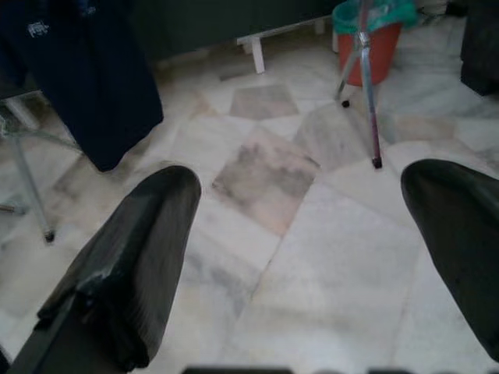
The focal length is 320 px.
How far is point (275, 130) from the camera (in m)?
1.17
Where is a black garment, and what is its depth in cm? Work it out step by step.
Location: (86, 61)
Opposite edges: (46, 95), (126, 17)
Size in the image = √((126 - 46)² + (95 - 17)²) = 112 px
True size ≈ 30.7 cm
Depth = focal length × true size / size in the image = 320 × 30.7 / 112 = 87.7 cm
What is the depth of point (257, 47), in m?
1.38
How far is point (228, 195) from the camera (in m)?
1.00
